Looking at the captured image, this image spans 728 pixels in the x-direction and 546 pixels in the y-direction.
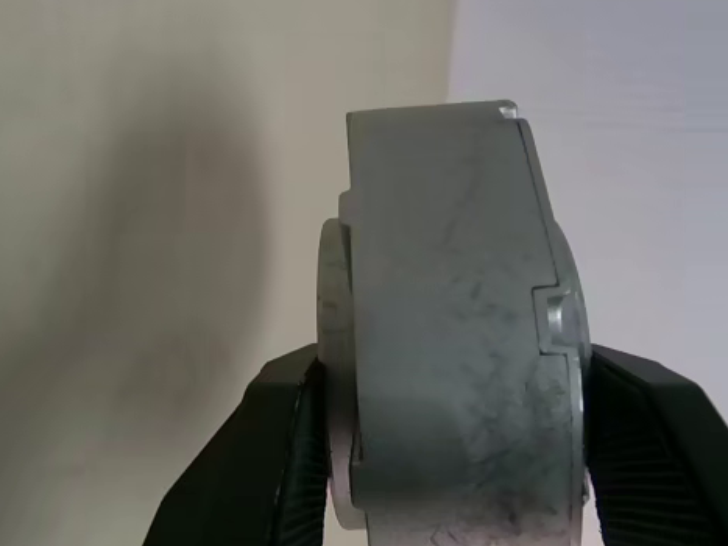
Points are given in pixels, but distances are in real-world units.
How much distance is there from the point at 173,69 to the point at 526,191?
10.0 cm

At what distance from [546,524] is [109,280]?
0.323 ft

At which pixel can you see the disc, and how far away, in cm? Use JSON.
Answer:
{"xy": [455, 386], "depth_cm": 7.9}

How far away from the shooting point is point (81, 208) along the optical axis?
0.399 feet

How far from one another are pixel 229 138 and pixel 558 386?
0.14m

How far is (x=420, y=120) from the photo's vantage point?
103mm

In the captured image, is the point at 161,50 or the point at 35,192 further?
the point at 161,50

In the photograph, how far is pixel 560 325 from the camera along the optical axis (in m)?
0.08

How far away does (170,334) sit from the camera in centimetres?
15.5

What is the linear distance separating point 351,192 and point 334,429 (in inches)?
1.38

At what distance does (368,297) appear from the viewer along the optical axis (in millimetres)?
83

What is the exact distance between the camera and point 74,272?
11.9 centimetres

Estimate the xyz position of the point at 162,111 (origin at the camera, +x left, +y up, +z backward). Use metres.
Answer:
(0.047, 0.038, -0.149)

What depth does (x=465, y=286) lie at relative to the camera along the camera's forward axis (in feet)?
0.27

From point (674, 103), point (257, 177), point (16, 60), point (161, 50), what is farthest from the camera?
point (674, 103)

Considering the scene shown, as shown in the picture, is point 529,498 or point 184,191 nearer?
point 529,498

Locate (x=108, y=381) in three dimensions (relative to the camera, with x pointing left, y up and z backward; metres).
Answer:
(0.054, -0.023, -0.131)

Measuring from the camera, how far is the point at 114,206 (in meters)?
0.13
